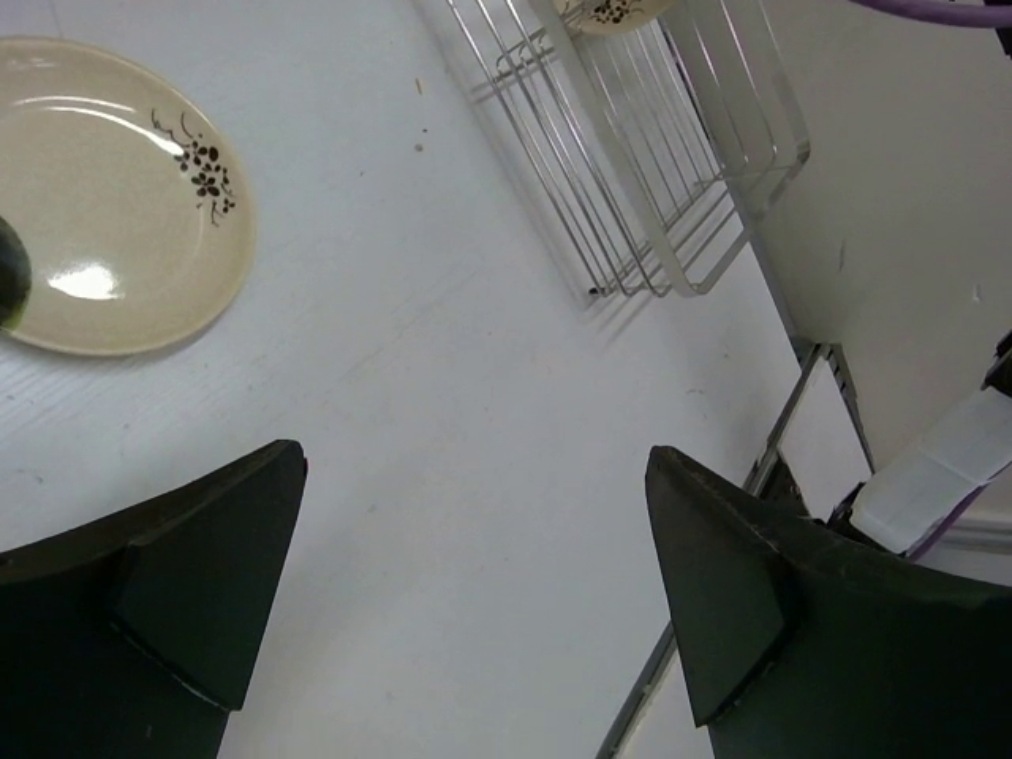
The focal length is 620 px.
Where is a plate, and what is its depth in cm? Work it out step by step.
Pixel: (128, 217)
Endpoints: (128, 60), (128, 353)
Size in the image = 353 - 60 = 293 px
Real size ≈ 15.1 cm
Depth = focal length × real size / size in the image = 620 × 15.1 / 293 = 32.0 cm
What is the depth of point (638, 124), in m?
0.624
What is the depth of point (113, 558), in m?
0.080
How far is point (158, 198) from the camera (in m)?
0.331
